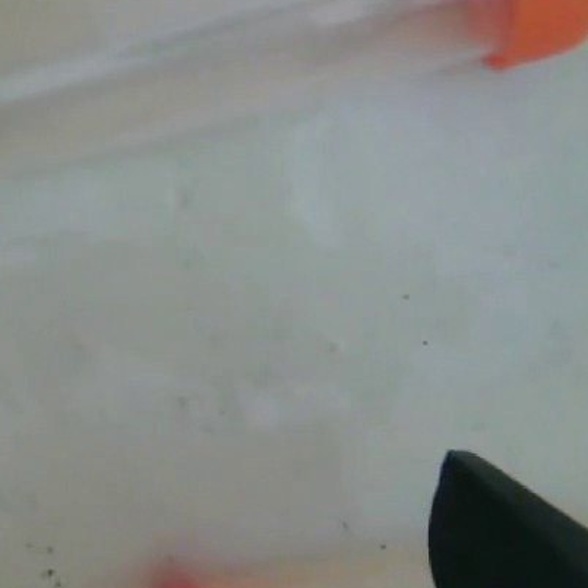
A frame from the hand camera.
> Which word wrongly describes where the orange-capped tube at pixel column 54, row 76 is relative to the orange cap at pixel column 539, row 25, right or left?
right
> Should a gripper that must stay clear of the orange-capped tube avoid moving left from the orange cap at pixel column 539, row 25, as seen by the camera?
yes
